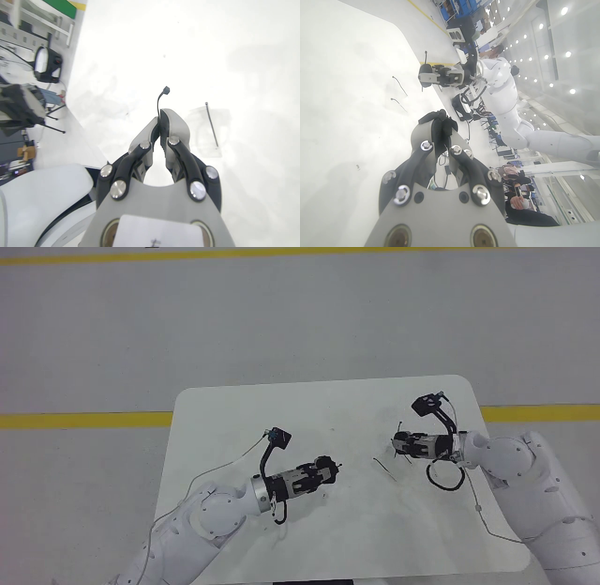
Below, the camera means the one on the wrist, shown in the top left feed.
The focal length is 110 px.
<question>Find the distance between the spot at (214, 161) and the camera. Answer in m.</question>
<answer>0.217 meters</answer>
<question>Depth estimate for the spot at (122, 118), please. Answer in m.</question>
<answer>0.356 meters</answer>
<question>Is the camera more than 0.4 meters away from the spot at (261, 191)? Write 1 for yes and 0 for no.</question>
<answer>0</answer>
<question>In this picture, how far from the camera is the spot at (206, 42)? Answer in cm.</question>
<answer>22.2 centimeters</answer>
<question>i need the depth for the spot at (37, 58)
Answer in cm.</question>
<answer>208.4 centimeters</answer>
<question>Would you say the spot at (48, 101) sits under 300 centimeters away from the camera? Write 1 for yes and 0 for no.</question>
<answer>1</answer>
